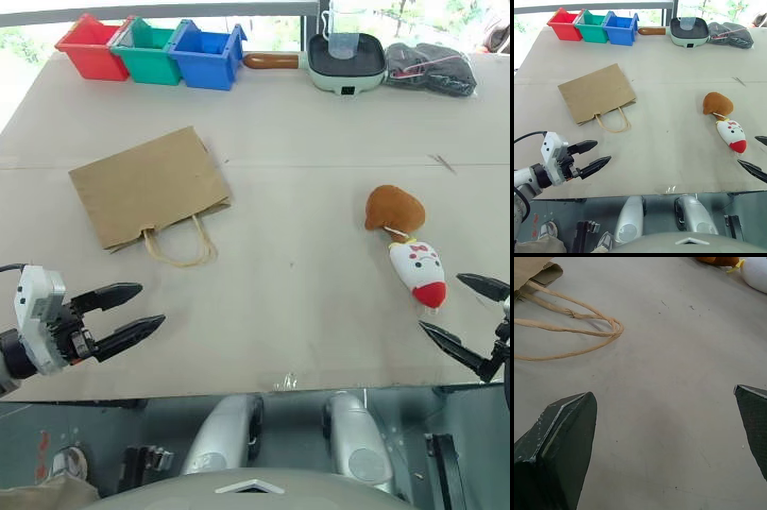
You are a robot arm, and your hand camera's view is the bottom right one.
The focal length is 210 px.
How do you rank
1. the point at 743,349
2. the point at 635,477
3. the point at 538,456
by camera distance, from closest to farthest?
the point at 538,456, the point at 635,477, the point at 743,349

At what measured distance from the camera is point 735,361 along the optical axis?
195 millimetres

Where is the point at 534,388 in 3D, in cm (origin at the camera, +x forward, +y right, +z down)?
(12.4, -6.3, 0.3)

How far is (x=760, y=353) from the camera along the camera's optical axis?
0.22 metres

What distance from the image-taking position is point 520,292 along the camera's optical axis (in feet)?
0.54

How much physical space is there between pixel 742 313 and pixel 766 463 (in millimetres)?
237

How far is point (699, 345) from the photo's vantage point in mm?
195

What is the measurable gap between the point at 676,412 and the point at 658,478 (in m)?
0.05

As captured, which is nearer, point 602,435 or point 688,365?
point 602,435

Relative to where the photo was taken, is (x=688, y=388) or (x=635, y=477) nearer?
(x=635, y=477)

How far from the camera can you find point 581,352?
0.494ft

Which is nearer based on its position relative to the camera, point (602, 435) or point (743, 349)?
point (602, 435)

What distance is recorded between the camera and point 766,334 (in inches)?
9.67

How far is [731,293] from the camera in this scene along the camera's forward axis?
0.29 meters

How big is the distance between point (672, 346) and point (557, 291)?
110 mm

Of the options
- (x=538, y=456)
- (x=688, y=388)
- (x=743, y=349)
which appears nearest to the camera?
(x=538, y=456)

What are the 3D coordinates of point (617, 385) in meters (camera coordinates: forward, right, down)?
(0.144, -0.016, 0.001)

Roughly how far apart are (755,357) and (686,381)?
0.315 feet

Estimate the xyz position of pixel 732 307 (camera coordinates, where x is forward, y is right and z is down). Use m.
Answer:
(0.265, 0.119, -0.099)

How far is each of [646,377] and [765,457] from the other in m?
0.10

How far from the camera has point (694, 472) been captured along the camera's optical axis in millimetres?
121

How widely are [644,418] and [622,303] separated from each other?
12.1cm

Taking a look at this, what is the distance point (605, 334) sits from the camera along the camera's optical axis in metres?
0.17
